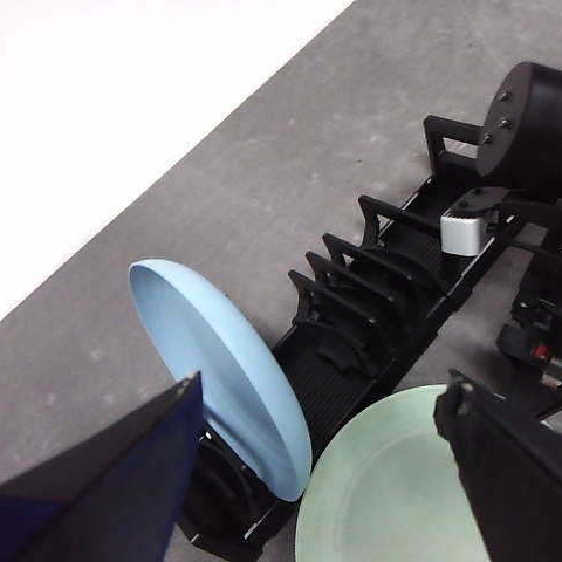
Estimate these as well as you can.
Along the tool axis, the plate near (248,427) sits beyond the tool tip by 10 inches.
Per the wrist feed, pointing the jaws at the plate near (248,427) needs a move down.
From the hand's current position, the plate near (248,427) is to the left.
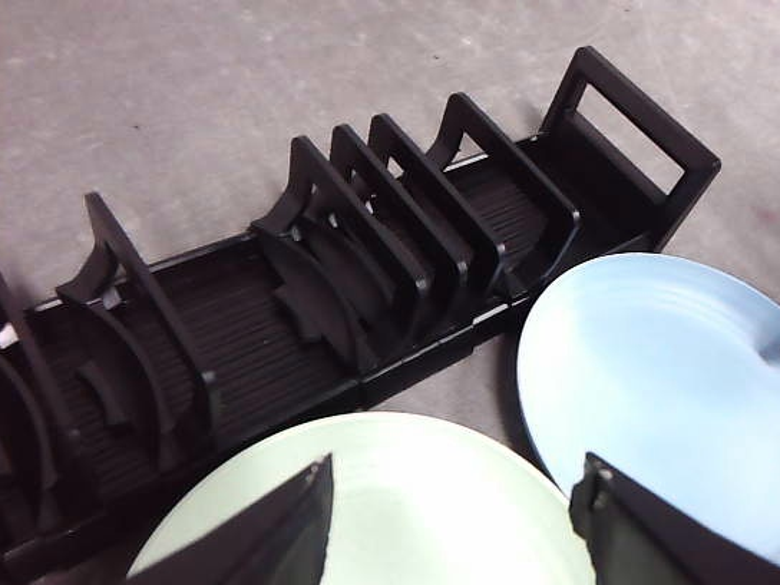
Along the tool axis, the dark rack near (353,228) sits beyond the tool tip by 8 inches.
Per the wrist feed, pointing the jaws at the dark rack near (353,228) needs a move up.
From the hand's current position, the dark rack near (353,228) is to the left.
